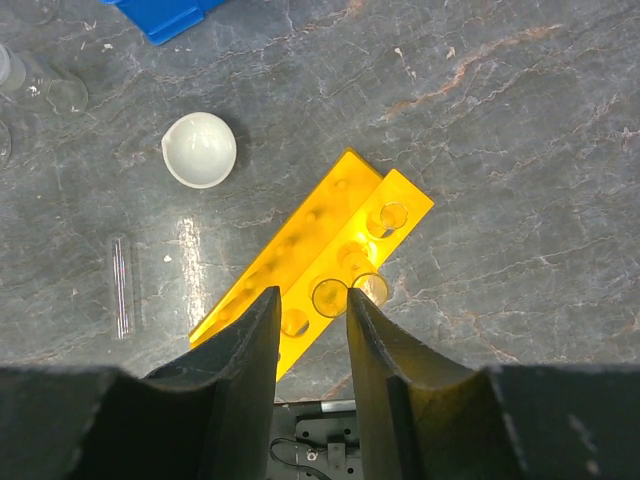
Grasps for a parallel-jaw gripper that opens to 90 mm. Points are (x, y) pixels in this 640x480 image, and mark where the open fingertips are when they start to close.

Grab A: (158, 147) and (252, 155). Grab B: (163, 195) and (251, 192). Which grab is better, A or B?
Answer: A

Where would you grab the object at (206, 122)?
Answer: [[185, 195], [224, 110]]

